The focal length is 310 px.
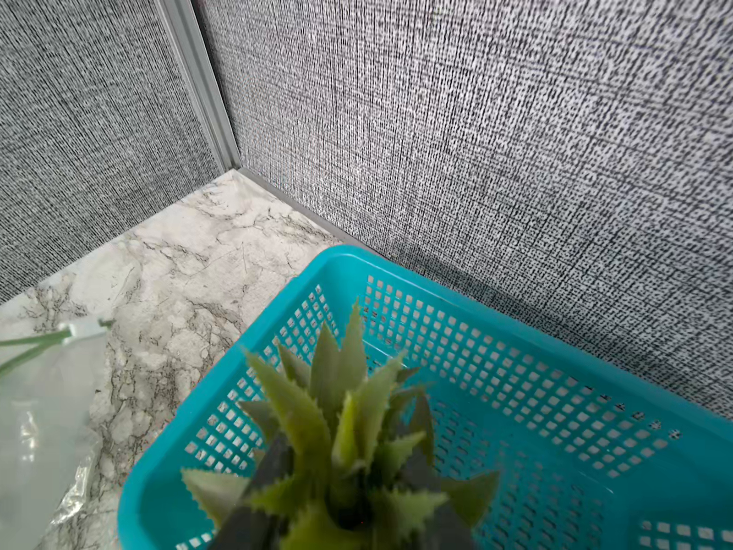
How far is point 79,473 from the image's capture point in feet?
0.943

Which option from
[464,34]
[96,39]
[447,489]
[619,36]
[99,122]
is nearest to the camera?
[447,489]

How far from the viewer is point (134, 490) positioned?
0.192 metres

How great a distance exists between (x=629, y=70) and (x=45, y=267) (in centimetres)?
77.6

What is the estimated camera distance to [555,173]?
0.909 feet

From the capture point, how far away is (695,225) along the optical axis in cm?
23.8

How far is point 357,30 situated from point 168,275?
1.294 ft

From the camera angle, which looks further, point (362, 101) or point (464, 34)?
point (362, 101)

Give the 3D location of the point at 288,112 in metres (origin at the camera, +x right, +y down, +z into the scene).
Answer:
(-0.123, -0.235, 0.463)

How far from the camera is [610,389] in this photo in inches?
9.63

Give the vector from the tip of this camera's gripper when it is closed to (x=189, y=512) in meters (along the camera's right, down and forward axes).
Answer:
(-0.119, 0.109, 0.116)

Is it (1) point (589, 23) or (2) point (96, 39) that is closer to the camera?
(1) point (589, 23)

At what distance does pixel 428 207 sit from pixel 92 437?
1.463 feet

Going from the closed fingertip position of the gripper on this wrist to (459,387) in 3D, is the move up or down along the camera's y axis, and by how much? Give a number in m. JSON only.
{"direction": "down", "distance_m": 0.060}

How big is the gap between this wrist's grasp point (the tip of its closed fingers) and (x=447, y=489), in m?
0.034

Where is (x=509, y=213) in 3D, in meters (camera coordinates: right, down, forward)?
(0.143, -0.059, 0.324)

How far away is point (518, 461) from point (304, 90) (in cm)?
47.2

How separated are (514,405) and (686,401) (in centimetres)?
11.3

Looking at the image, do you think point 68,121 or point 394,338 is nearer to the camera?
point 394,338

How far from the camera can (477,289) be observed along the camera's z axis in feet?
1.328

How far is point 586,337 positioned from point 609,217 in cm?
13.0

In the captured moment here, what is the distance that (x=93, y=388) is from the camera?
33.7 centimetres

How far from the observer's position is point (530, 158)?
282 millimetres

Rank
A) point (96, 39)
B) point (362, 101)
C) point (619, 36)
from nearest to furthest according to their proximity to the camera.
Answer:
point (619, 36) → point (362, 101) → point (96, 39)

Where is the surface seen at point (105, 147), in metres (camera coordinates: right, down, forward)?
(-0.431, -0.196, 0.468)

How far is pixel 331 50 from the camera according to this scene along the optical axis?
0.351 m

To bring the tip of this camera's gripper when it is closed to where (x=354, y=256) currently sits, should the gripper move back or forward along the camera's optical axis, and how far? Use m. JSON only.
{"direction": "forward", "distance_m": 0.217}
